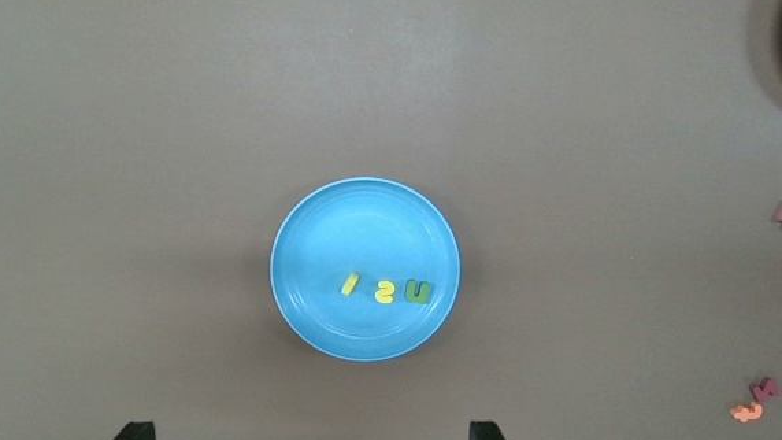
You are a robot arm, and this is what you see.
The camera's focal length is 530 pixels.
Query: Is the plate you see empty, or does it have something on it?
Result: It has a few small pieces on it.
Query: After a 60 cm push forward along its pointing axis, is the end effector still shy of the point at (384, 291)?
Result: no
Query: how far is the blue plate at (317, 241) off the gripper line vertically in the hand cam
[centimetres]
Result: Looks like 1.6 cm up.
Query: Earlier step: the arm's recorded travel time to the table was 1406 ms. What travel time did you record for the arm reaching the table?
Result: The recorded travel time was 1406 ms.
Query: How far to go forward till I'm level with the blue plate at (317, 241) (centimetres)?
Result: Around 40.6 cm forward.
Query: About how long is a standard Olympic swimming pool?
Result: An Olympic swimming pool is 50 metres long.
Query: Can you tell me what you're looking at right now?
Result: I see a blue plate holding two yellow pieces and a green one shaped like characters, on a plain greyish-brown surface with a few other small colourful pieces off to the right.
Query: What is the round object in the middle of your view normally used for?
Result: Serving or holding food.
